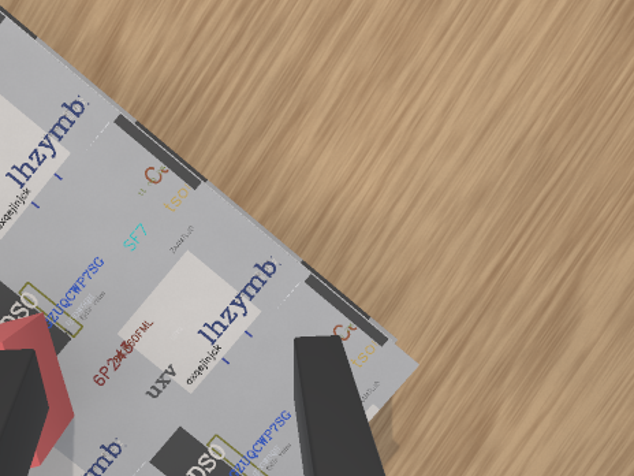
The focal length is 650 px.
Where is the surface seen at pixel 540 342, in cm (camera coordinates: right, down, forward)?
(8.4, 4.0, 26.0)

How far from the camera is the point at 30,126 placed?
0.200 metres

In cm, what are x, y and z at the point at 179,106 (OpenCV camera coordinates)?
(-5.1, -4.9, 23.5)

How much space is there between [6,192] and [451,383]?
0.579 ft

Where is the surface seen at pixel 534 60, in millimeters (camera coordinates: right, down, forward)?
(79, -65, 248)

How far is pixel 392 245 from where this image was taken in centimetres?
25.0

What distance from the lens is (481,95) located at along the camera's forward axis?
0.247 meters

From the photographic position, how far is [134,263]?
20.8 cm

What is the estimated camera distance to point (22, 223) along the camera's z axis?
20.3 cm

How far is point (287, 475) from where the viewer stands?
0.222 m

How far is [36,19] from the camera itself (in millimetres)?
226

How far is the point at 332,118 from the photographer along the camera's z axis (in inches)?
9.53

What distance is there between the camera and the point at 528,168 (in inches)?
9.92
